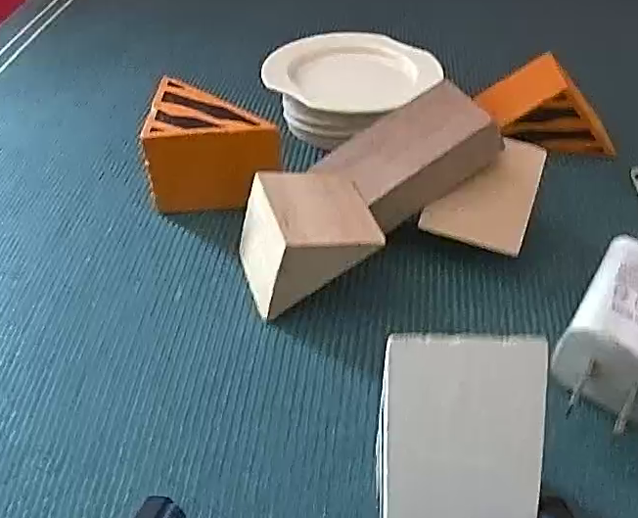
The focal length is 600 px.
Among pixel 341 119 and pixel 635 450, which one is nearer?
pixel 635 450

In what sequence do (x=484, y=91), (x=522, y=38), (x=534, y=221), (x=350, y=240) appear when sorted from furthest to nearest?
(x=522, y=38) → (x=484, y=91) → (x=534, y=221) → (x=350, y=240)

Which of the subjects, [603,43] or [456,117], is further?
[603,43]

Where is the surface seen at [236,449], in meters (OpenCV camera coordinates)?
(-0.020, 0.044, 0.133)

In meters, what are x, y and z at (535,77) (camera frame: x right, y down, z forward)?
(0.082, -0.072, 0.216)

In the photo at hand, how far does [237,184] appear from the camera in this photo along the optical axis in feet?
0.610

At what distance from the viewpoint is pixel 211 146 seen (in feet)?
0.577

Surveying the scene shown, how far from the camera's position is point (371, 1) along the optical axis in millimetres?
330

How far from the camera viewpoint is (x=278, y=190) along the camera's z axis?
0.158 metres

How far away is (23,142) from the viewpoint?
235mm

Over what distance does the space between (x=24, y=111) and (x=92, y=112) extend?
40 mm

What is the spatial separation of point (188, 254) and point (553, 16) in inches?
10.80

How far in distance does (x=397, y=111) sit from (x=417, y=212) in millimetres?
33

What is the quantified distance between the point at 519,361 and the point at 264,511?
64 mm

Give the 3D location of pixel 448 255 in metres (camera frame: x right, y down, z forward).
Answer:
(0.039, -0.002, 0.177)

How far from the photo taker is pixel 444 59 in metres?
0.275

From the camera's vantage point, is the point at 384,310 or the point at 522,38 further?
the point at 522,38

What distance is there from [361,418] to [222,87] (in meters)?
0.171

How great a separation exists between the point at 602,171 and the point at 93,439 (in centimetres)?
19.6

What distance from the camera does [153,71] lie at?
27.2 centimetres

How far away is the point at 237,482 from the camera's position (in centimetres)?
12.7

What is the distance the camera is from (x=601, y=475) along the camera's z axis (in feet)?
0.408

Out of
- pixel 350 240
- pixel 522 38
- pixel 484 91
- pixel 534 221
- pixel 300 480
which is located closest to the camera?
pixel 300 480
